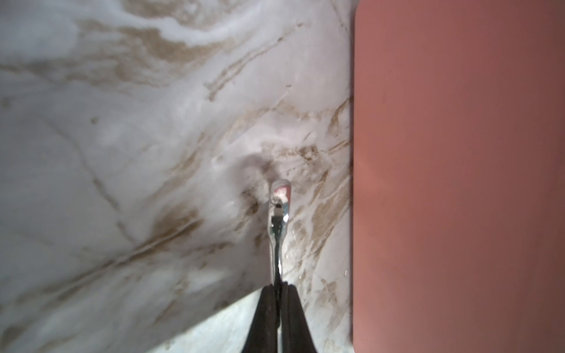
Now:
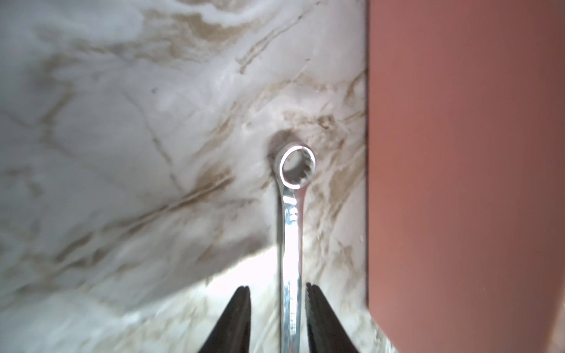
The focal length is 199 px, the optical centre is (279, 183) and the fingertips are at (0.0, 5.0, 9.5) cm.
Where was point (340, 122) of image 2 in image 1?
[323, 152]
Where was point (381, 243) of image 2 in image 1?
[367, 280]
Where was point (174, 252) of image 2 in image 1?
[123, 315]
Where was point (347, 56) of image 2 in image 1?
[331, 83]
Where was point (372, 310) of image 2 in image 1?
[357, 345]
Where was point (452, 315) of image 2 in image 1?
out of view
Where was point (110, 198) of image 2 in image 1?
[27, 259]
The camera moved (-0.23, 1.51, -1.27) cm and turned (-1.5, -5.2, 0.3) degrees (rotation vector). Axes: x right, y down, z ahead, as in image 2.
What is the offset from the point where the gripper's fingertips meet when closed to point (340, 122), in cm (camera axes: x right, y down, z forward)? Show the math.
Match in image 1: (323, 152)
Lens distortion: small, but non-square pixels can throw off triangulation
Depth ≈ 11.6 cm
Right of the camera ≈ 3.5 cm
Down from the camera ≈ -3.3 cm
Offset = (right, down, depth) - fingertips = (3.5, -3.3, 11.6) - (0.0, 5.0, 9.5) = (3.5, -8.3, 2.1) cm
Between the fingers? no
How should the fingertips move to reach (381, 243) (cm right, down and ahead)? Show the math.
Match in image 1: (367, 280)
Lens distortion: small
Corrected for the turn = (367, 280) rotated by (1.5, 5.2, -0.3) degrees = (389, 277)
Disparity in y = 277 - 243 = 34 px
Pixels from centre = 277 - 183 = 94 px
Depth = (focal length × move down - pixels from centre × move ahead) / disparity = (199 × 1.51 - 94 × (-1.27)) / 34 = (300.49 - (-119.38)) / 34 = 419.87 / 34 = 12.3 cm
Right of the camera ≈ 6.3 cm
Down from the camera ≈ 3.5 cm
Offset = (right, down, depth) - fingertips = (6.3, 3.5, 12.3) - (0.0, 5.0, 9.5) = (6.3, -1.5, 2.8) cm
Between the fingers? no
